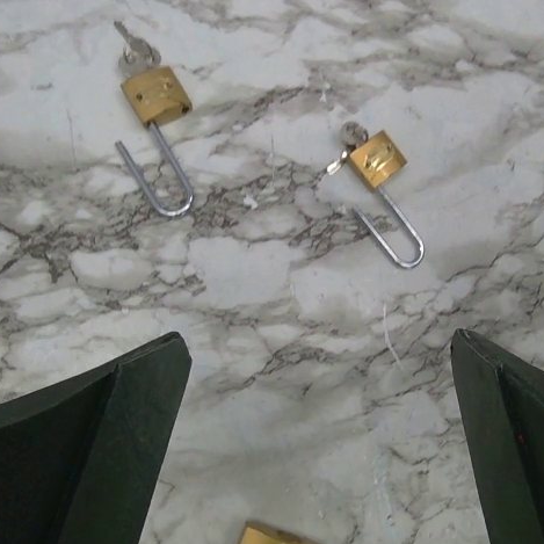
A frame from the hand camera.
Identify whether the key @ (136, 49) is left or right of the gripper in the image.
Left

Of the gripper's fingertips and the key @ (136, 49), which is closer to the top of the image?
The key @ (136, 49)

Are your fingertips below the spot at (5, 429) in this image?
No

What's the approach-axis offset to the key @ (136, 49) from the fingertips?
19.4 cm

